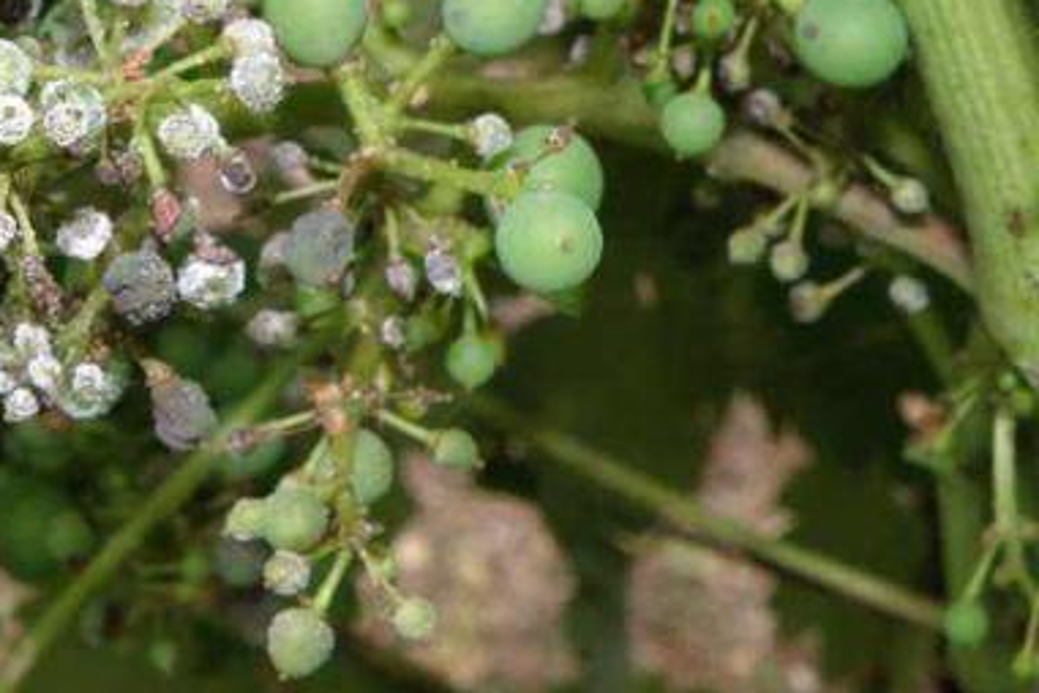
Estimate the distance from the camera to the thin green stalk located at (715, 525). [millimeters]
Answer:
323
